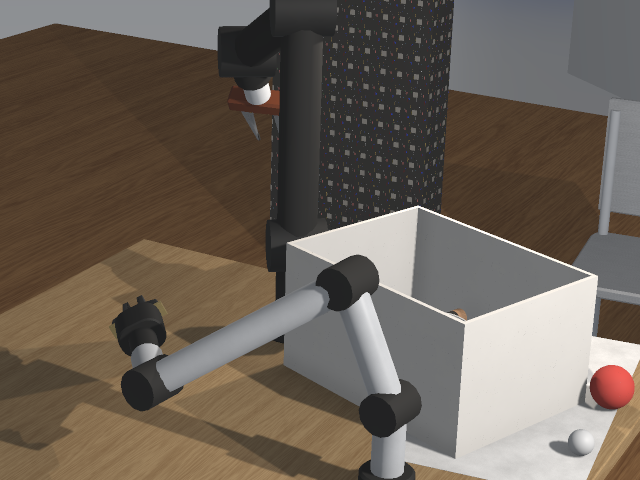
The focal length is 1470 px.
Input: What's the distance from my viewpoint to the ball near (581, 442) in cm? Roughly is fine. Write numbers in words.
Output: two hundred nineteen centimetres
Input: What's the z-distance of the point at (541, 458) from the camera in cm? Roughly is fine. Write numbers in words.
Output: two hundred twenty centimetres
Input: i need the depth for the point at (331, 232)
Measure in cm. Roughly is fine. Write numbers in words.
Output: two hundred forty-four centimetres
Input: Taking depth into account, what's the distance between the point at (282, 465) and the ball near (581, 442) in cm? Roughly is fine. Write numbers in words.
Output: forty-five centimetres
